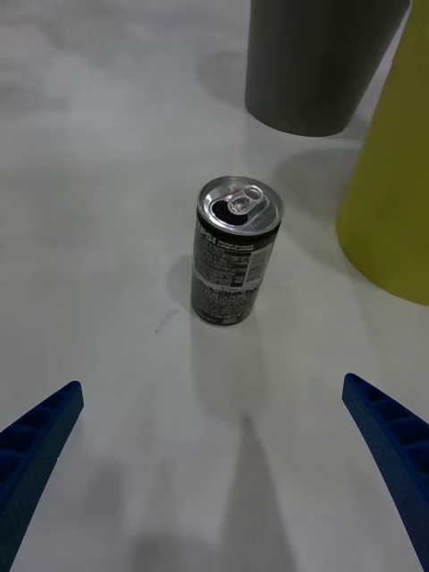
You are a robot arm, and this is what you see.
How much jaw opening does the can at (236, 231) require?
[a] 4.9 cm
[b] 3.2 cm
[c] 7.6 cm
[a]
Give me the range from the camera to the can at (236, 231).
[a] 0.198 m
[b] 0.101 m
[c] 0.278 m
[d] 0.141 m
[a]
